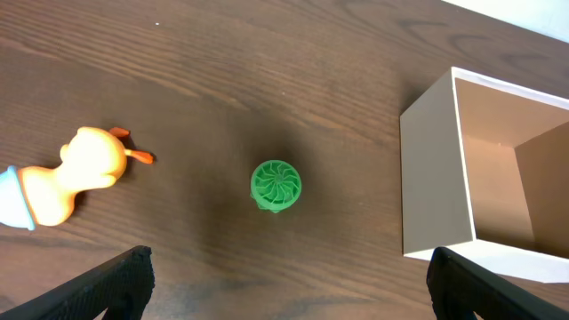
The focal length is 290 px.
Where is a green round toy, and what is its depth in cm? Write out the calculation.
Pixel: (276, 179)
Opposite edges: (276, 160), (276, 212)
Size in the image = 212 - 160 = 52 px
Actual size ≈ 5.4 cm
Depth = focal length × actual size / size in the image = 290 × 5.4 / 52 = 30.1 cm
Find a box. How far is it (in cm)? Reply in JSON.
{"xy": [484, 127], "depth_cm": 37.7}
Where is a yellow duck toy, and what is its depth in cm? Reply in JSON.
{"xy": [40, 189], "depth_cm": 23.2}
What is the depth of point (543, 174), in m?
0.360
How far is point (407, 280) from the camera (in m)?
0.307
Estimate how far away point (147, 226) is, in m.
0.273
